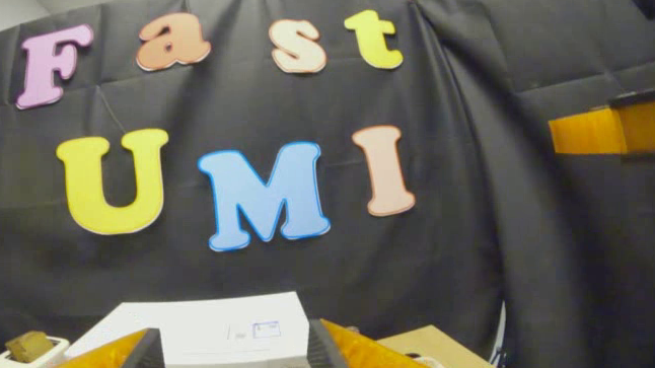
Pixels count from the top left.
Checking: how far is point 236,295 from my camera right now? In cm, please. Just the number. 88.9
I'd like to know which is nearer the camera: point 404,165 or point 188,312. point 188,312
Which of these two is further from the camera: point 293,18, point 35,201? point 293,18
